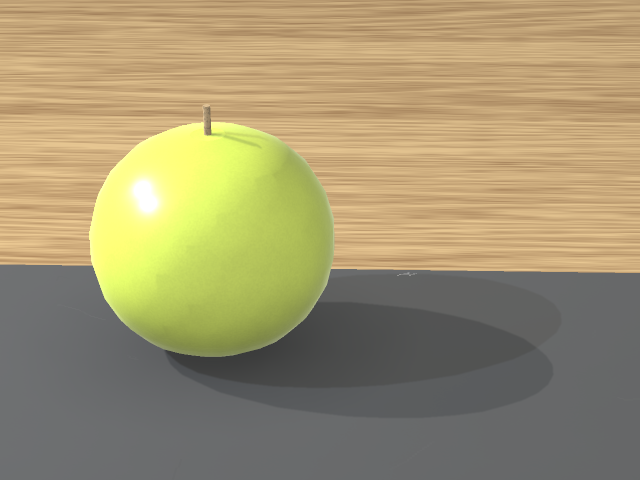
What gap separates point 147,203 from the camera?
35.67 inches

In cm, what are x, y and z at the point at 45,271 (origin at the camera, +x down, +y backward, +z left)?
(1.1, -101.3, 9.9)

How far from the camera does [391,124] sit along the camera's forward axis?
3.37 m

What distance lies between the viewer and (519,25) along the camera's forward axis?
369.2 centimetres

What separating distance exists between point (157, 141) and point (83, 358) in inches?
3.13

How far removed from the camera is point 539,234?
10.030 feet

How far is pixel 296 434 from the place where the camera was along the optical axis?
89.0 centimetres

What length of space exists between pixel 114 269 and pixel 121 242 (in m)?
0.01

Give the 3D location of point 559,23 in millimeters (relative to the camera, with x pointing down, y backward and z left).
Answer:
(-286, -3695, -317)

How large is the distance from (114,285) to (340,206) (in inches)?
87.76

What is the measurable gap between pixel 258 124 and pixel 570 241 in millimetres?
512

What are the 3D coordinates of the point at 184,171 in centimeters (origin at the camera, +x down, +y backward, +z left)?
(-2.2, -90.8, 4.4)

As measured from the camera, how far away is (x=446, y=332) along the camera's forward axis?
95.6cm

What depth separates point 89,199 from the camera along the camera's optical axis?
318.4 centimetres

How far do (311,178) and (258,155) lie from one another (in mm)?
22

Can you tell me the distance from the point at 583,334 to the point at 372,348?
72mm

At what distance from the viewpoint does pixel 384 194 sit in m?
3.17

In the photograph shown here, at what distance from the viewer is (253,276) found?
90.3 cm
